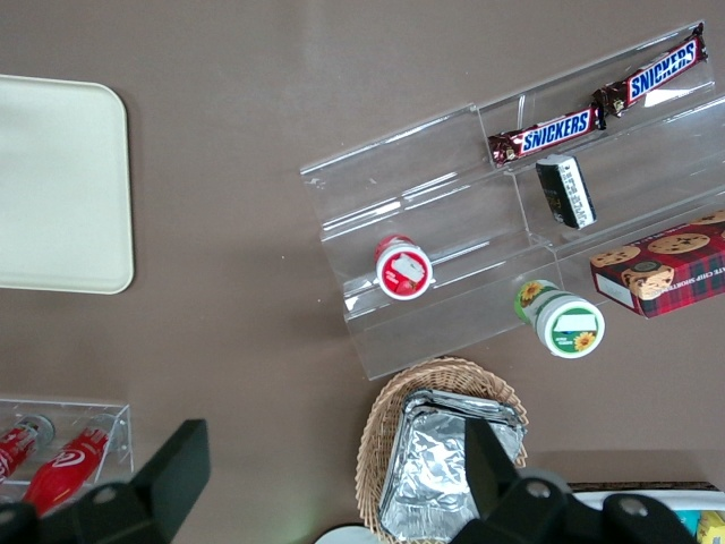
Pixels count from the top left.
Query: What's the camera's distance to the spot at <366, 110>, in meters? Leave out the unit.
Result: 0.550
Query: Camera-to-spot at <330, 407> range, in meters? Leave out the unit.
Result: 0.648
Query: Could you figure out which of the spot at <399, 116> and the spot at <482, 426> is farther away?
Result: spot at <399, 116>
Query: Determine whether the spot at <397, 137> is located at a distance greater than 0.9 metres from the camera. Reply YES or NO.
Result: NO
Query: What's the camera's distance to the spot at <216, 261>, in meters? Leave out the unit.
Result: 0.594
